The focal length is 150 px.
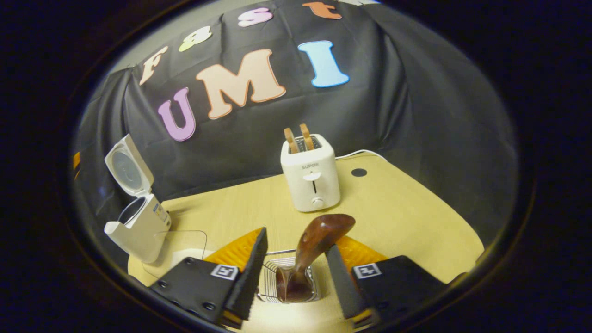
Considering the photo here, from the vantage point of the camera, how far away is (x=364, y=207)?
1.112 ft

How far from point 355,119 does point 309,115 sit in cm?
20.7

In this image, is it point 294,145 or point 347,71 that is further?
point 347,71

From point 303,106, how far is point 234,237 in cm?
60.5

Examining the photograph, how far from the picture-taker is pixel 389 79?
18.65 inches

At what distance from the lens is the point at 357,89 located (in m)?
0.52

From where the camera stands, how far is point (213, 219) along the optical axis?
419 millimetres

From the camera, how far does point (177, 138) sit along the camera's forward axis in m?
0.60

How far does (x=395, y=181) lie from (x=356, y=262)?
41.6cm

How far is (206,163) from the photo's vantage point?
0.68 meters

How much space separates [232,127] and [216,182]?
35.5 centimetres

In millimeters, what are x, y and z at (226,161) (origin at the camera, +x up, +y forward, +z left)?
(49, 690, 343)

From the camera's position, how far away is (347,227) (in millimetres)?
98

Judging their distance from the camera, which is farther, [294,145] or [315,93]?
[315,93]

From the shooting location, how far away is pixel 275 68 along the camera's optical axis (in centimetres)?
49.8

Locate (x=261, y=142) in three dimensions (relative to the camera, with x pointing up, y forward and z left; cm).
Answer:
(14.6, 66.1, 15.5)

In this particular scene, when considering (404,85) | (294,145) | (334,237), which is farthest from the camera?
(404,85)

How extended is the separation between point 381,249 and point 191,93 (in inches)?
36.79

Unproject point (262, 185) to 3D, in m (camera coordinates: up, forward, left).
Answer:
(-0.065, 0.558, 0.122)

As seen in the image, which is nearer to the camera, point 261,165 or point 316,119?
point 316,119

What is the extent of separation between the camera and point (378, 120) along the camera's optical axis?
0.58m

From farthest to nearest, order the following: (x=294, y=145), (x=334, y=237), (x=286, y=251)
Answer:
1. (x=294, y=145)
2. (x=286, y=251)
3. (x=334, y=237)

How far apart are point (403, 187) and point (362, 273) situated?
0.41 metres
